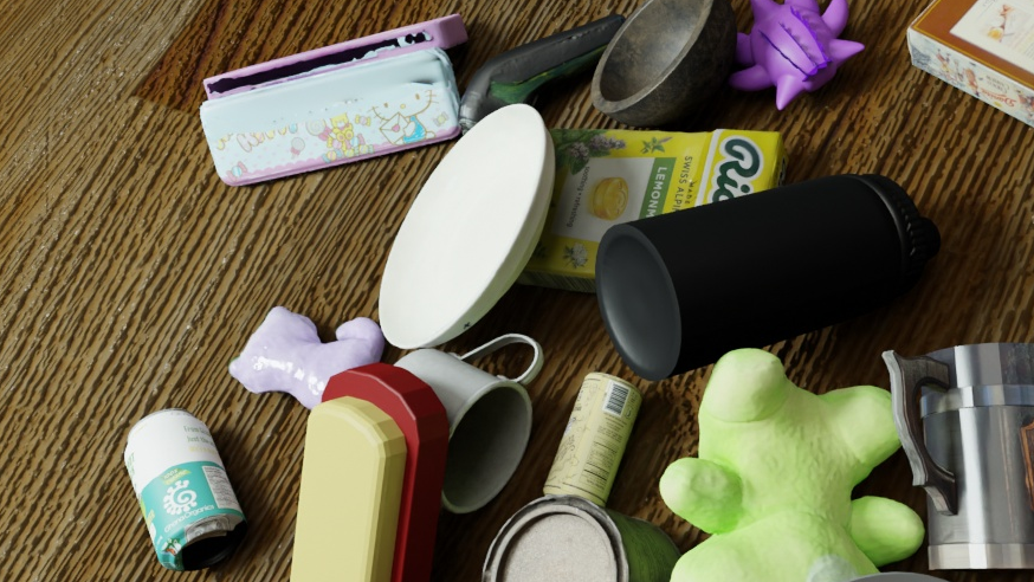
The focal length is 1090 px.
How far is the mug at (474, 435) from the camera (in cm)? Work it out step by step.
Edge pixels: (469, 351), (468, 513)
Real size across the view ~ 10.0 cm
Size in pixels = sqrt((469 - 468)**2 + (513 - 351)**2) = 162 px
Distance from the camera = focal length * real size / size in pixels = 1090 * 10.0 / 162 = 67.3 cm
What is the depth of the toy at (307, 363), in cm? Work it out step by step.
Edge pixels: (246, 343), (380, 361)
Real size across the view ~ 9.4 cm
Size in pixels = sqrt((380 - 246)**2 + (361 - 343)**2) = 135 px
Distance from the camera = focal length * real size / size in pixels = 1090 * 9.4 / 135 = 75.9 cm
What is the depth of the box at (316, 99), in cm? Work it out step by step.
Edge pixels: (205, 137), (455, 75)
Real size across the view ~ 20.9 cm
Size in pixels = sqrt((455 - 205)**2 + (137 - 75)**2) = 258 px
Distance from the camera = focal length * real size / size in pixels = 1090 * 20.9 / 258 = 88.3 cm
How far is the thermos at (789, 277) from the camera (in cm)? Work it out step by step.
Edge pixels: (606, 329), (935, 224)
Real size across the view ~ 19.9 cm
Size in pixels = sqrt((935 - 606)**2 + (329 - 224)**2) = 345 px
Distance from the camera = focal length * real size / size in pixels = 1090 * 19.9 / 345 = 62.9 cm
